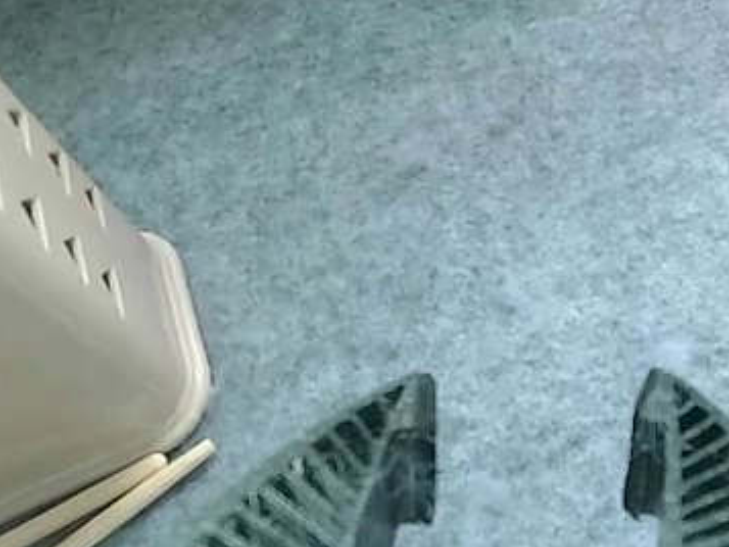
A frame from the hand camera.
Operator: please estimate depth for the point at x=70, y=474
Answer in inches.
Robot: Around 9.9in.
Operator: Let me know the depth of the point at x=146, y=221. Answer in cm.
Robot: Maybe 29.9cm.
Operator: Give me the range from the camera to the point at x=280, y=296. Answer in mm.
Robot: Roughly 272mm.
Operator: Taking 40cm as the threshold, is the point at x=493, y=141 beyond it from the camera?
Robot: no
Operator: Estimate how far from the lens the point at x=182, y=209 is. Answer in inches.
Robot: Approximately 11.7in.
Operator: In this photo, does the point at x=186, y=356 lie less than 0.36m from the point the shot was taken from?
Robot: yes
